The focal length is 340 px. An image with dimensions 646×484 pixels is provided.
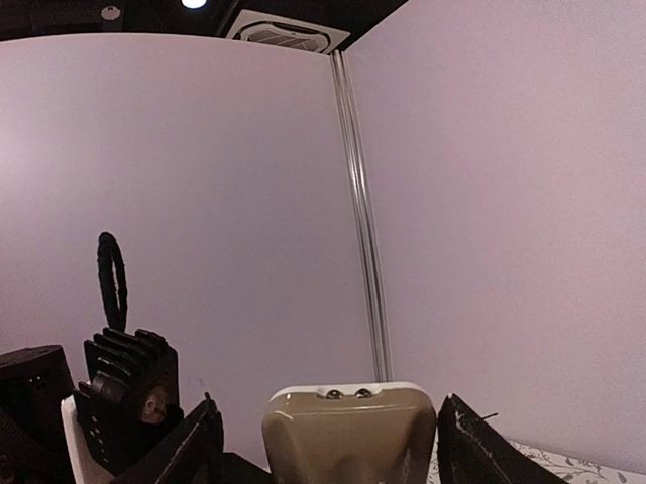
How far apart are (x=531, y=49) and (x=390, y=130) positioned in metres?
0.37

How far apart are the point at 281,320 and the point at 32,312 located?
1.649ft

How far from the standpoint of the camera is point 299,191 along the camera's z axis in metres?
0.76

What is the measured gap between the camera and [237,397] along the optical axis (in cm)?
63.6

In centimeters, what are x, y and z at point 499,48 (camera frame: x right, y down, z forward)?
(31.0, -33.8, 49.2)

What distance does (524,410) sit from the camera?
1.687ft

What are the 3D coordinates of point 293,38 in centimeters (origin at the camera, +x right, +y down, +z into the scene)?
(-10.9, -70.4, 106.3)

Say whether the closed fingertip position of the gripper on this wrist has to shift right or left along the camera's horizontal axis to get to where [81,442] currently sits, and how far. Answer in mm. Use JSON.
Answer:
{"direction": "left", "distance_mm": 83}

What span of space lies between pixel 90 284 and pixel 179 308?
0.18 m

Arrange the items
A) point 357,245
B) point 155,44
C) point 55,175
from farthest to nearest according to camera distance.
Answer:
1. point 357,245
2. point 155,44
3. point 55,175

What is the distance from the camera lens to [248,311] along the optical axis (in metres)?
0.67

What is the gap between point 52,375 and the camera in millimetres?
136

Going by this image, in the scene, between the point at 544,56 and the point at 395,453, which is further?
the point at 544,56

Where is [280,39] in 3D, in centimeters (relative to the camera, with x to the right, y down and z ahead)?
(-15.1, -68.5, 103.9)

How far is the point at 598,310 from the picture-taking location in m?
0.41

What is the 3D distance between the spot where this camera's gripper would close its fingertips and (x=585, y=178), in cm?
52.5

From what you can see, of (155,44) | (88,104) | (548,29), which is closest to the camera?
(548,29)

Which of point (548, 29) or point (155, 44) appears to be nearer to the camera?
point (548, 29)

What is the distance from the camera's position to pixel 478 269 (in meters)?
0.60

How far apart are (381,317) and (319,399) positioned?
77.3 cm

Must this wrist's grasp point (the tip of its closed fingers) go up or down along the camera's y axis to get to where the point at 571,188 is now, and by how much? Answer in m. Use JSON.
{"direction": "up", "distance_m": 0.132}

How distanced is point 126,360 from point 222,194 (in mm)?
614

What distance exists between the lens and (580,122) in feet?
1.32

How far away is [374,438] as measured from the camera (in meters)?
0.08

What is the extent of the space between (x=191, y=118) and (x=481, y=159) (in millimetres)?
574

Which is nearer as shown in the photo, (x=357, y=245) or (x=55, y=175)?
(x=55, y=175)

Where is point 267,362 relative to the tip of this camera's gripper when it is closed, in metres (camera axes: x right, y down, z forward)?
(-0.119, 0.204, 0.589)
